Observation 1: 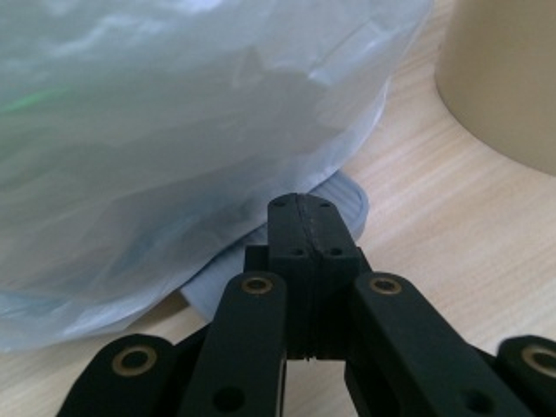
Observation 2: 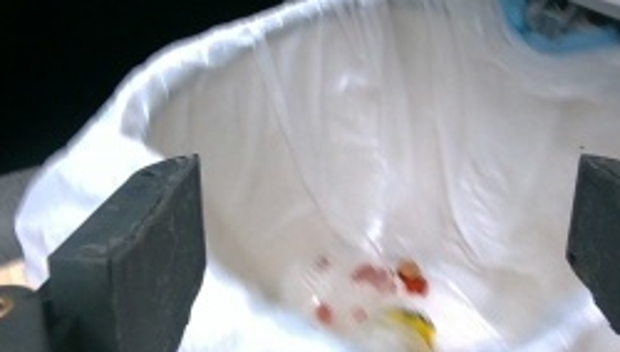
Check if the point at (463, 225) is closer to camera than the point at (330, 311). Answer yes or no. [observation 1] no
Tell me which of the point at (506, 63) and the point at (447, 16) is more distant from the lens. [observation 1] the point at (447, 16)
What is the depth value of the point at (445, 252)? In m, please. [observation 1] 0.148 m
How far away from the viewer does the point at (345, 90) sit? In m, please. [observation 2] 0.302 m
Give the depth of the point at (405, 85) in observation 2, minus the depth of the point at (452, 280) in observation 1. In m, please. 0.161 m
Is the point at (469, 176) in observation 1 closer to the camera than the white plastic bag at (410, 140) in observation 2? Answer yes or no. yes
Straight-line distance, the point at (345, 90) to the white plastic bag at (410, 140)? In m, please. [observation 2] 0.054 m
